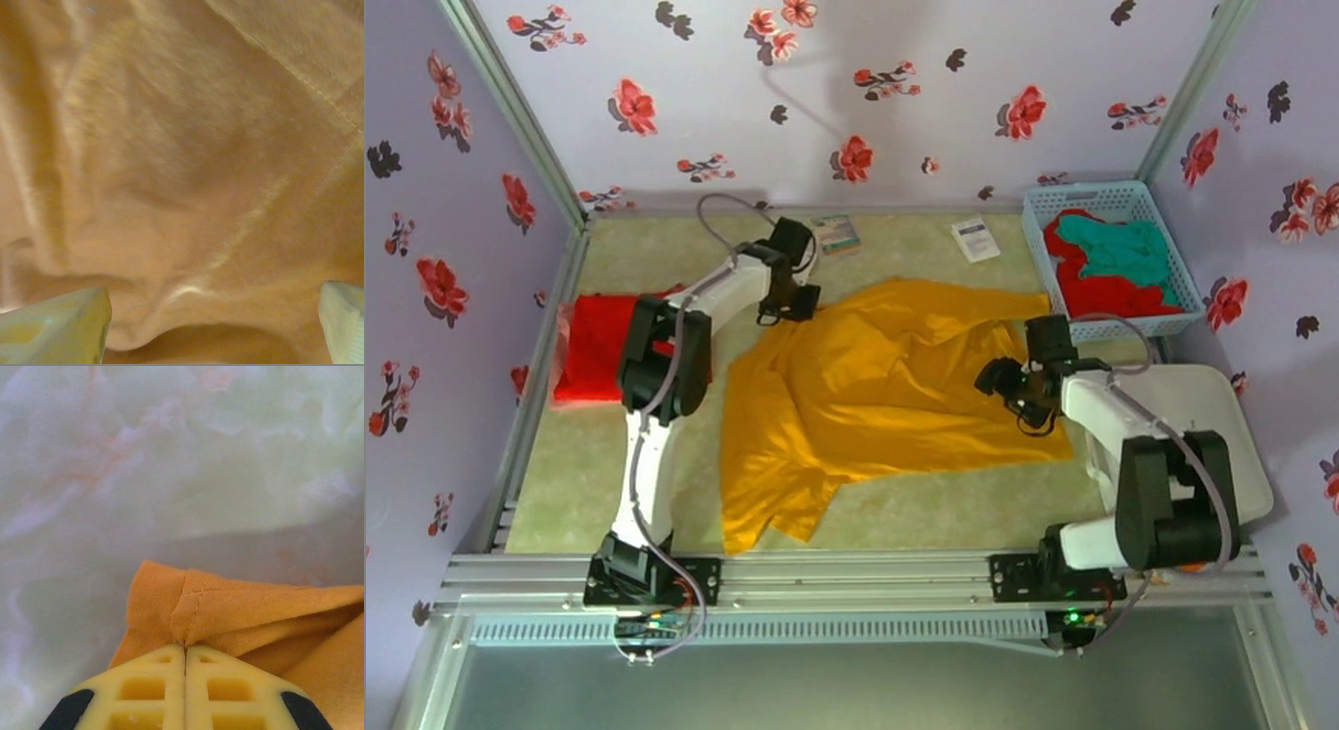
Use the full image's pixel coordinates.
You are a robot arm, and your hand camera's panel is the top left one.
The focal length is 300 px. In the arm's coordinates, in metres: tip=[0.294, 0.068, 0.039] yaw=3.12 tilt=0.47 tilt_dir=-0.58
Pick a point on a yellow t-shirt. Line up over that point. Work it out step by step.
Yellow t-shirt: pixel (207, 152)
Where the gripper would land: (241, 261)
Error right in the picture ≈ -0.013 m
Error up in the picture ≈ 0.043 m
Picture right, in the arm's axes = (cos(yaw), sin(yaw)) = (cos(3.12), sin(3.12)) = (-1.000, 0.022)
Picture up, in the arm's axes = (-sin(yaw), cos(yaw)) = (-0.022, -1.000)
Move = error right × picture right + error up × picture up = -0.013 × (-1.000, 0.022) + 0.043 × (-0.022, -1.000) = (0.012, -0.043) m
Target = tip + move = (0.294, 0.068) + (0.012, -0.043) = (0.306, 0.025) m
Length of the move = √(0.012² + (-0.043)²) = 0.045 m
Lined up to begin with (within 0.02 m)? 0.045 ≥ 0.02, so no
